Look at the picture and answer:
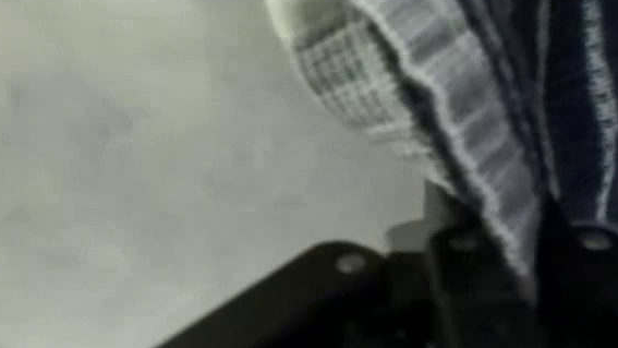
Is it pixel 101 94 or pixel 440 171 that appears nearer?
pixel 440 171

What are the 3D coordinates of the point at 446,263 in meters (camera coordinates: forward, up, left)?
(0.121, -0.013, -0.021)

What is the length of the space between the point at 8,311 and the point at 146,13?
0.163 m

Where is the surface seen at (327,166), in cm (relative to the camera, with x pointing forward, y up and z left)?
(29.4, 0.3, -0.7)

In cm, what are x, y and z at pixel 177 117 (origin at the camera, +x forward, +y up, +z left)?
(29.5, 2.1, 4.8)

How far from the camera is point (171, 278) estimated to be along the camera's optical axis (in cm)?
33.6

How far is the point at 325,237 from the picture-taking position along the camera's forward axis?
310mm

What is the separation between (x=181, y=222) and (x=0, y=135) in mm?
77

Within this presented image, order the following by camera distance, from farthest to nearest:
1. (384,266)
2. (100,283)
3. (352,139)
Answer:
(100,283), (352,139), (384,266)

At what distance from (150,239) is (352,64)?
0.208 metres

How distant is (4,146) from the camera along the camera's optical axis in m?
0.318

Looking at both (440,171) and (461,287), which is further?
(440,171)

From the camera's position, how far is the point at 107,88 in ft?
0.969

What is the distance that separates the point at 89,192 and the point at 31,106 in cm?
4.1

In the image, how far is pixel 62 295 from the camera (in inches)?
13.88

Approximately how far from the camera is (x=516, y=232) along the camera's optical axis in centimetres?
13.5

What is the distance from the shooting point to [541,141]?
0.162 m

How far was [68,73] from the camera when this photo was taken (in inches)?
11.63

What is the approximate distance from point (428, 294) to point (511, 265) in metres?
0.014

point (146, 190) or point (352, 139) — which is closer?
point (352, 139)

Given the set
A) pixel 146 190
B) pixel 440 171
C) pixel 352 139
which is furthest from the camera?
pixel 146 190

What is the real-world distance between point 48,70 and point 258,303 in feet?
0.698

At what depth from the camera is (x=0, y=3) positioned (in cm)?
28.6
